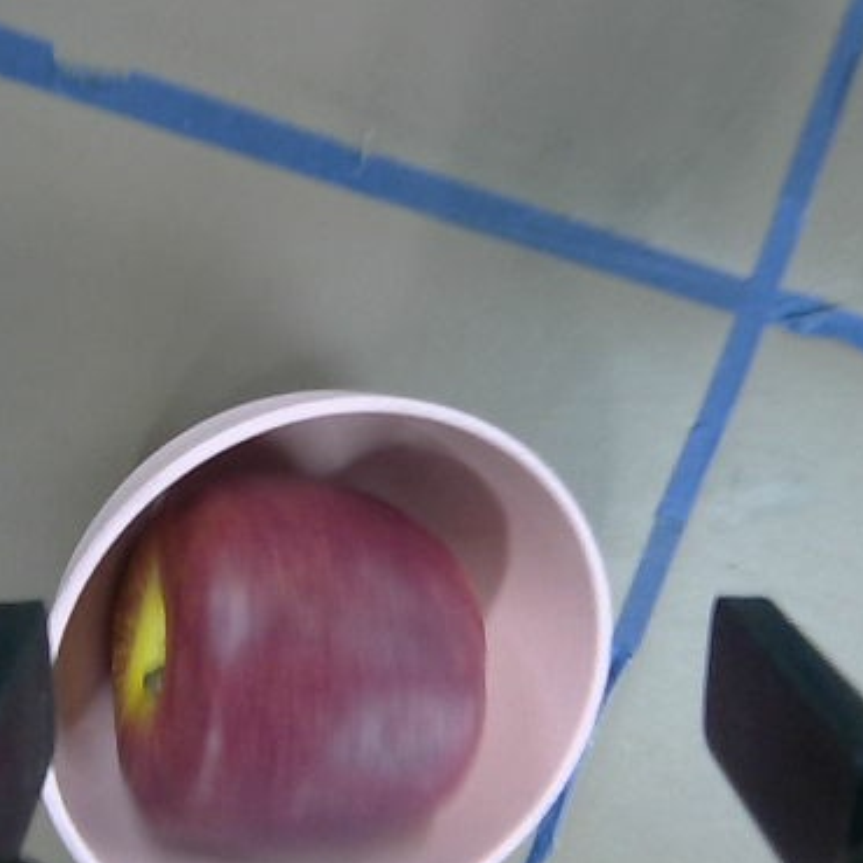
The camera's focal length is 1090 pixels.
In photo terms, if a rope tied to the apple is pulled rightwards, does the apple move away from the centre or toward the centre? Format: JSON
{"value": "toward the centre"}
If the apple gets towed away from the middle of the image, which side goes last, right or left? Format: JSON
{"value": "right"}
